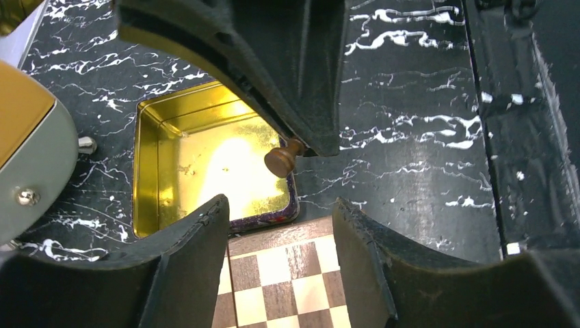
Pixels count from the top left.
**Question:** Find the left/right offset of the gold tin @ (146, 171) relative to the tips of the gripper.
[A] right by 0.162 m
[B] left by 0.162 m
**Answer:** [B]

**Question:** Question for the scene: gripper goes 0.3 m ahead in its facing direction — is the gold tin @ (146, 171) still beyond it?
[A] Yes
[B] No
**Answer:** [B]

